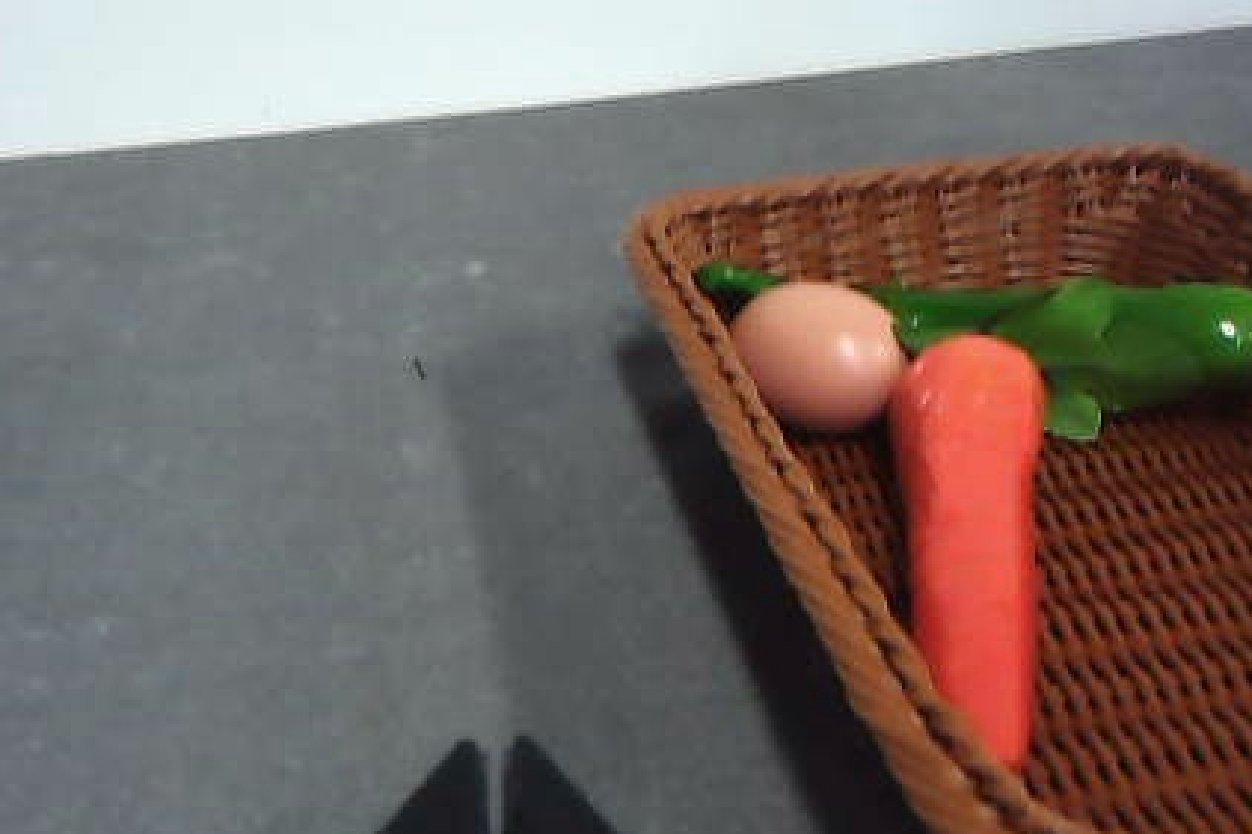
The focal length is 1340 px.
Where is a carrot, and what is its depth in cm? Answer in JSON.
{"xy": [968, 526], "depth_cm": 31.2}
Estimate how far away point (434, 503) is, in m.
0.409
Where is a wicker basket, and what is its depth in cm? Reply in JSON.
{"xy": [1188, 719], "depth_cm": 29.6}
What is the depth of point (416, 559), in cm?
38.5
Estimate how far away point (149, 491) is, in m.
0.424
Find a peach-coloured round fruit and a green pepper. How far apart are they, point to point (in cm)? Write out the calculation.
Peach-coloured round fruit: pixel (820, 357), depth ≈ 38.2 cm
Green pepper: pixel (1125, 330), depth ≈ 37.9 cm
Offset across the image ≈ 8.5 cm
Depth offset = 38.2 - 37.9 = 0.3 cm
Total distance = √(offset across the image² + depth offset²) = √(8.5² + 0.3²) = 8.5 cm
